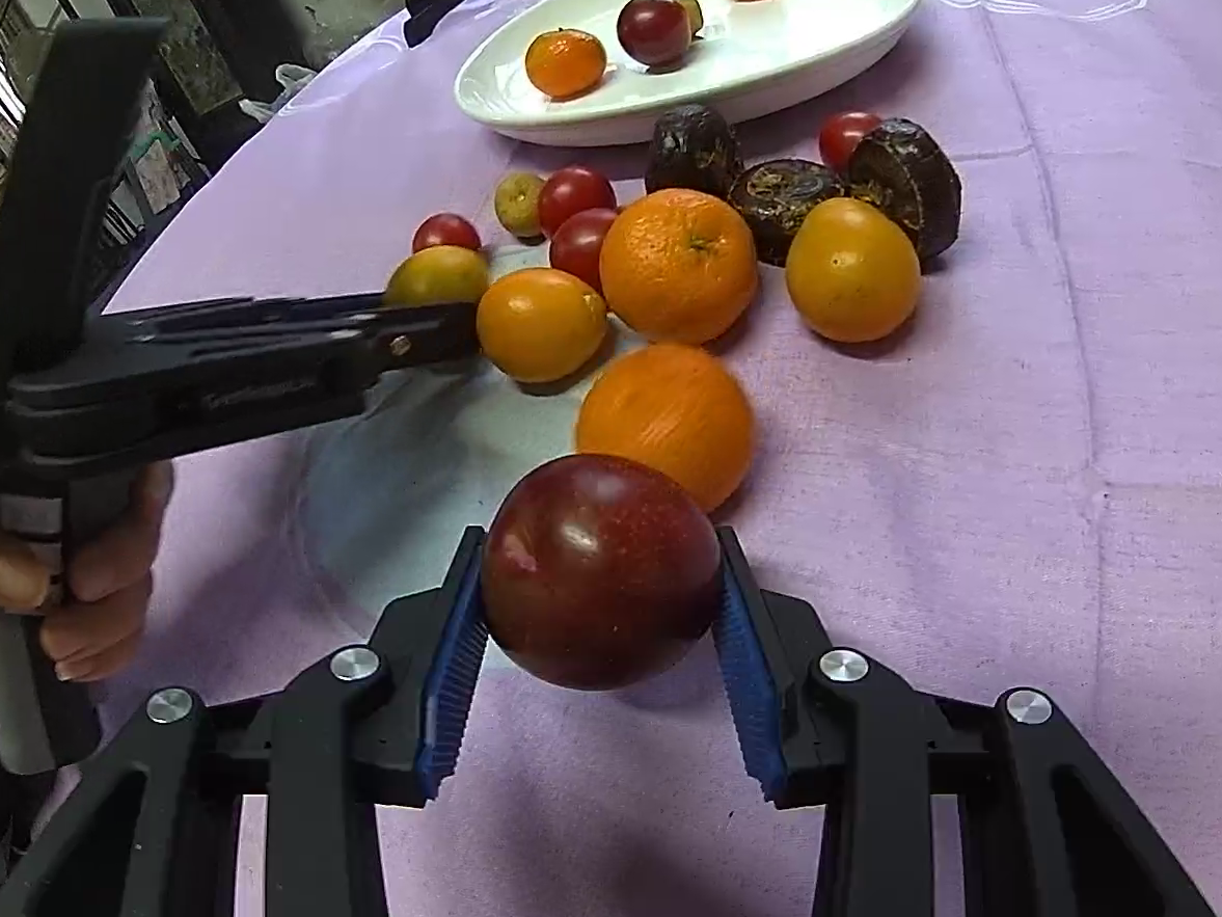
nearer to lens (the dark fruit at column 600, row 558 / the white plate): The dark fruit
the dark fruit at column 600, row 558 aperture needed: 3.8 cm
